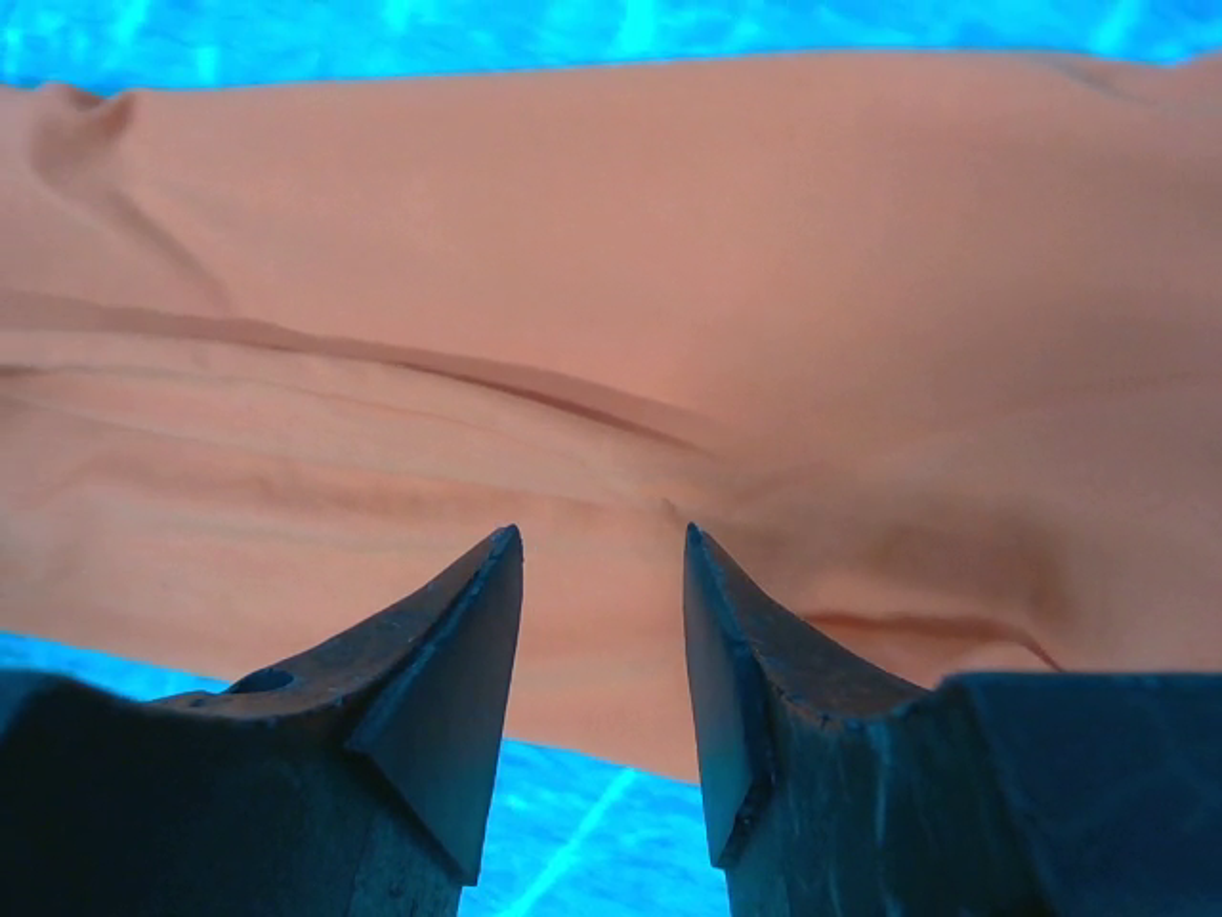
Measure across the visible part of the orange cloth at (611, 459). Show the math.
Actual span ≈ 20.3 cm
Edges: (611, 67), (611, 757)
Apparent span = 757 - 67 = 690 px
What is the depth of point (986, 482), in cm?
19.7
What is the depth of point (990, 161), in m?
0.181
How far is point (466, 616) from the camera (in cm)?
10.2
